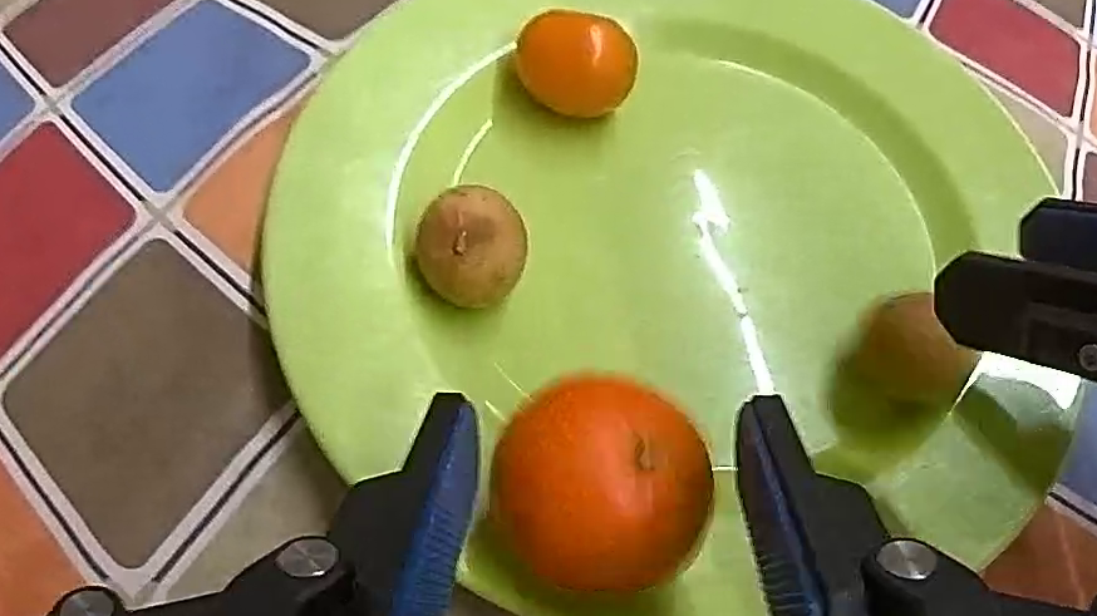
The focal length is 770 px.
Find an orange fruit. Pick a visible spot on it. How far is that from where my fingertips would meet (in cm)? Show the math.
Where the fingertips would meet: at (605, 421), depth ~ 13.1 cm
Orange fruit: at (598, 473), depth ~ 10.2 cm
Forward = object depth - fingertip depth = 10.2 - 13.1 = -2.9 cm
Right of the fingertips ~ -0.1 cm
Down from the fingertips ~ 0.0 cm
Distance = sqrt(forward**2 + right**2 + down**2) = sqrt((-2.9)**2 + (-0.1)**2 + 0.0**2) = 2.9 cm
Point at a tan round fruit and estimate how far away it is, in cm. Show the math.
Position in the image: (472, 241)
Edge pixels: (452, 304), (490, 188)
Size in pixels = sqrt((490 - 452)**2 + (304 - 188)**2) = 122 px
True size ~ 2.7 cm
Distance from the camera = focal length * true size / size in pixels = 770 * 2.7 / 122 = 17.0 cm
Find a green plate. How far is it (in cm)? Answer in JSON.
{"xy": [800, 156], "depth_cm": 22.5}
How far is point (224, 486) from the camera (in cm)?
15.4
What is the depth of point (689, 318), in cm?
19.0
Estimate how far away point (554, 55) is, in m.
0.21
